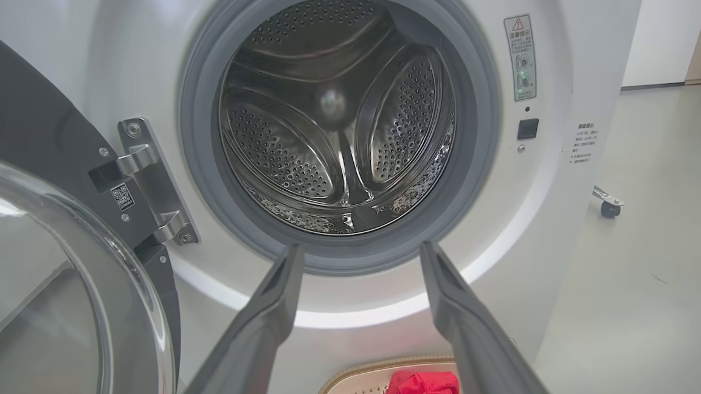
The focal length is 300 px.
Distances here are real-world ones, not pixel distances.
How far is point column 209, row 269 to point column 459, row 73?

Around 35.0 cm.

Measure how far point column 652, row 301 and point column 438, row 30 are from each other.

Around 89.9 cm.

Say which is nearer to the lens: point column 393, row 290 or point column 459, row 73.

Point column 459, row 73.

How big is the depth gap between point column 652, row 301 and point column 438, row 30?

Around 40.7 cm.

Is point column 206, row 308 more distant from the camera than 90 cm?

Nope.

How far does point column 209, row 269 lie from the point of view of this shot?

Around 34.4 cm.

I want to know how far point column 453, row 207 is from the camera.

Around 34.3 cm.

